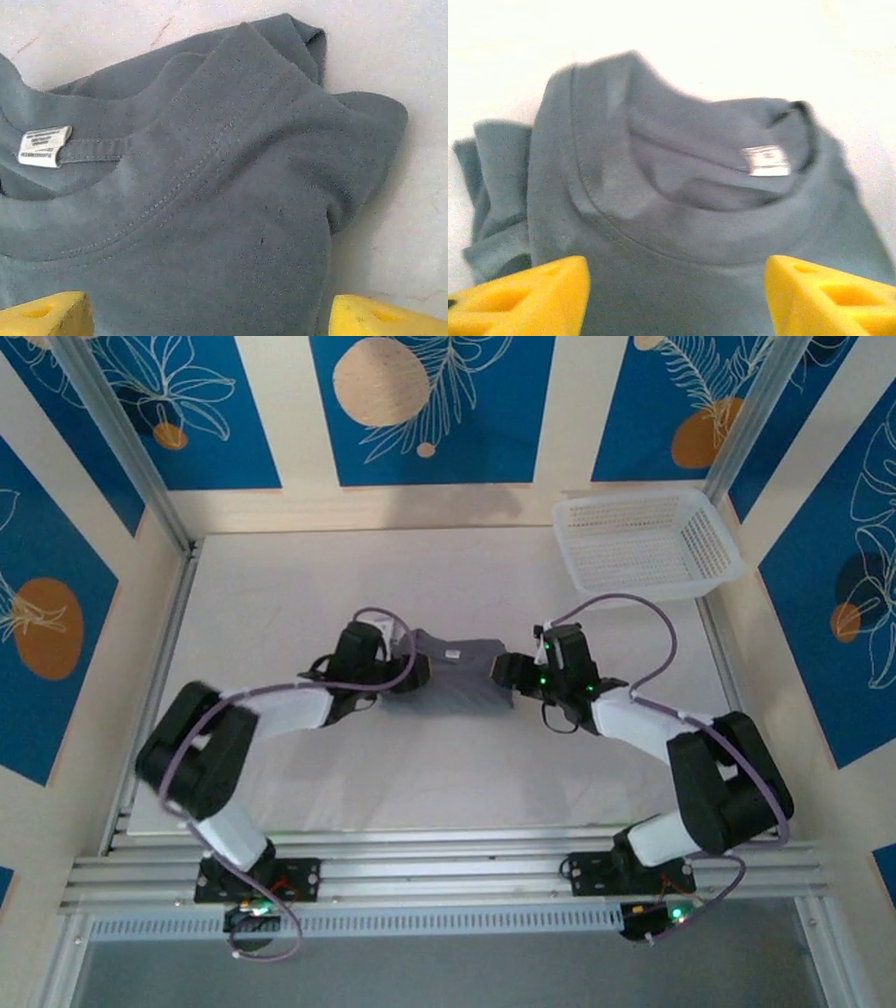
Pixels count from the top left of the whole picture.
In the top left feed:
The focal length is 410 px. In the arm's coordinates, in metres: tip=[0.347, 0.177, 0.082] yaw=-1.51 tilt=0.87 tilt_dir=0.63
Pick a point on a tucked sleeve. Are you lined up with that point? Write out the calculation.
Tucked sleeve: at (362, 147)
Spot straight below the gripper: (269, 302)
Gap right in the image ≈ 0.026 m
Gap up in the image ≈ 0.050 m
Image right, in the arm's axes = (cos(yaw), sin(yaw)) = (cos(-1.51), sin(-1.51)) = (0.061, -0.998)
Image up, in the arm's axes = (-sin(yaw), cos(yaw)) = (0.998, 0.061)
Move = gap right · image right + gap up · image up = 0.026 · (0.061, -0.998) + 0.050 · (0.998, 0.061) = (0.051, -0.023) m
Goal = tip + move = (0.347, 0.177) + (0.051, -0.023) = (0.398, 0.154) m
Distance to move = √(0.051² + (-0.023)²) = 0.056 m
Lined up (within 0.02 m)? 0.056 ≥ 0.02, so no
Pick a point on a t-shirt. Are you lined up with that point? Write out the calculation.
T-shirt: at (186, 261)
Spot straight below the gripper: (269, 302)
Gap right in the image ≈ -0.028 m
Gap up in the image ≈ 0.012 m
Image right, in the arm's axes = (cos(yaw), sin(yaw)) = (cos(-1.51), sin(-1.51)) = (0.061, -0.998)
Image up, in the arm's axes = (-sin(yaw), cos(yaw)) = (0.998, 0.061)
Move = gap right · image right + gap up · image up = -0.028 · (0.061, -0.998) + 0.012 · (0.998, 0.061) = (0.010, 0.029) m
Goal = tip + move = (0.347, 0.177) + (0.010, 0.029) = (0.357, 0.206) m
Distance to move = √(0.010² + 0.029²) = 0.031 m
Lined up (within 0.02 m)? 0.031 ≥ 0.02, so no
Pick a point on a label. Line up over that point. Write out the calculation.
Label: at (44, 145)
Spot straight below the gripper: (269, 302)
Gap right in the image ≈ -0.102 m
Gap up in the image ≈ 0.062 m
Image right, in the arm's axes = (cos(yaw), sin(yaw)) = (cos(-1.51), sin(-1.51)) = (0.061, -0.998)
Image up, in the arm's axes = (-sin(yaw), cos(yaw)) = (0.998, 0.061)
Move = gap right · image right + gap up · image up = -0.102 · (0.061, -0.998) + 0.062 · (0.998, 0.061) = (0.056, 0.106) m
Goal = tip + move = (0.347, 0.177) + (0.056, 0.106) = (0.403, 0.283) m
Distance to move = √(0.056² + 0.106²) = 0.120 m
Lined up to begin with (within 0.02 m)? 0.120 ≥ 0.02, so no
